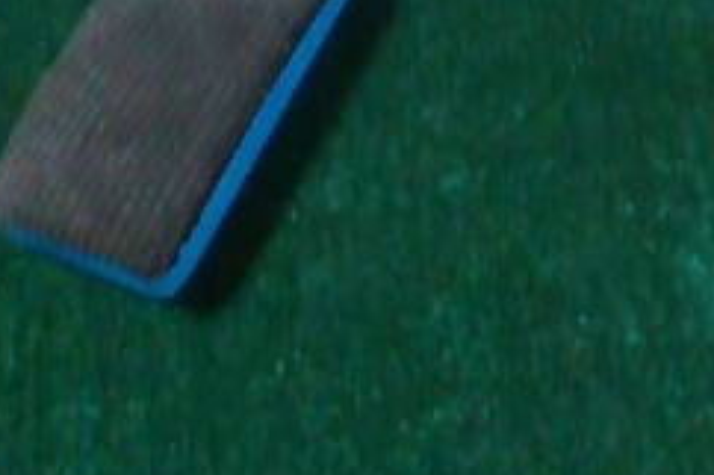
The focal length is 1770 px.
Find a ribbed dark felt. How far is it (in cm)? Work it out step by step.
Pixel: (122, 146)
Endpoints: (81, 20), (249, 119)
Size in the image = sqrt((249 - 81)^2 + (119 - 20)^2) = 195 px
Physical size ≈ 5.2 cm
Depth = focal length * physical size / size in the image = 1770 * 5.2 / 195 = 47.2 cm
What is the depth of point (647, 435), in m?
0.438
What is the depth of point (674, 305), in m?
0.453
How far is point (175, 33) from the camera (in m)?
0.462
